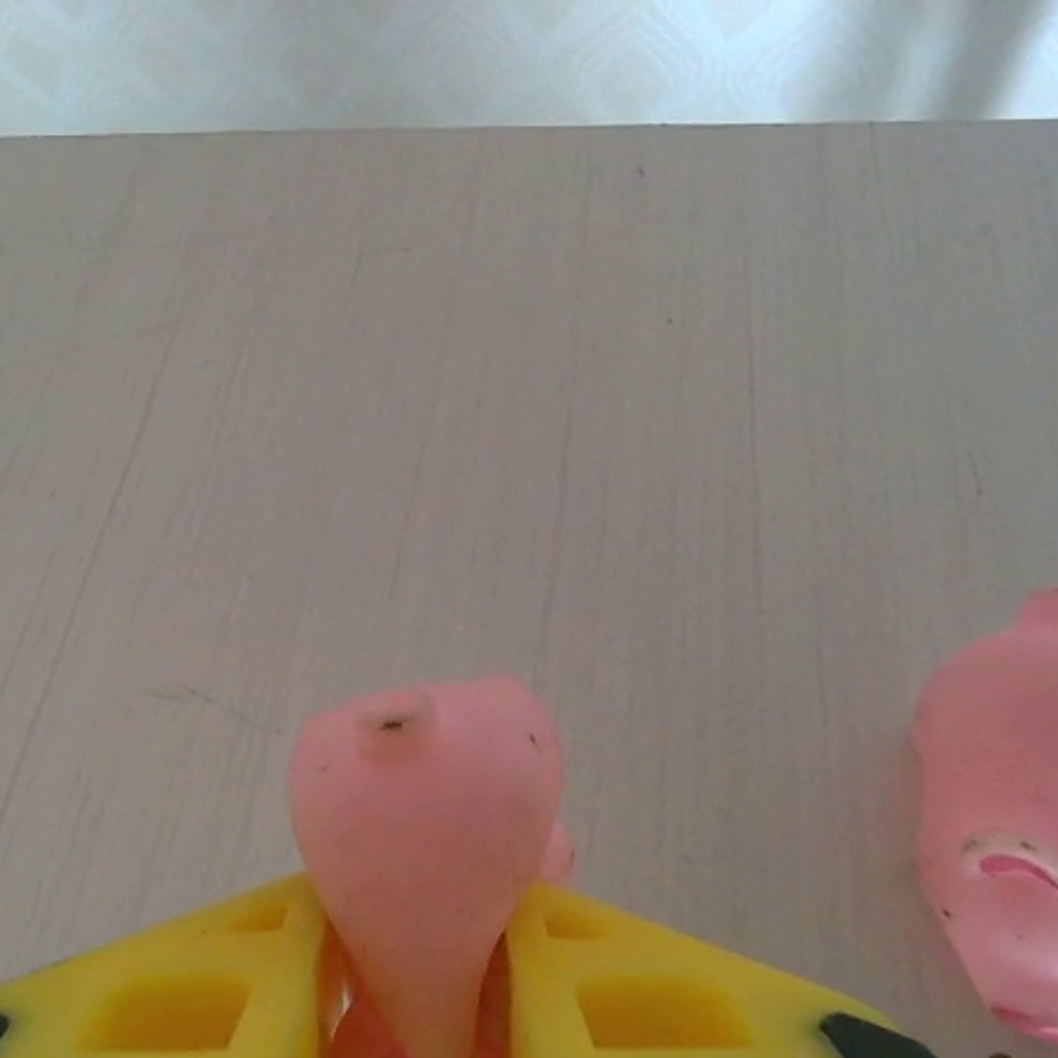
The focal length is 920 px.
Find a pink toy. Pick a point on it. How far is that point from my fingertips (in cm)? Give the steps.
Where the fingertips would meet: pixel (416, 922), depth ~ 9.3 cm
Pink toy: pixel (1035, 725), depth ~ 10.6 cm
Forward = object depth - fingertip depth = 10.6 - 9.3 = 1.3 cm
Right of the fingertips ~ 7.2 cm
Down from the fingertips ~ -1.8 cm
Distance = sqrt(forward**2 + right**2 + down**2) = sqrt(1.3**2 + 7.2**2 + (-1.8)**2) = 7.5 cm
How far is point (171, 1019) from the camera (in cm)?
7.2
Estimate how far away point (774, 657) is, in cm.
13.5
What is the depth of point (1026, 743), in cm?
10.5
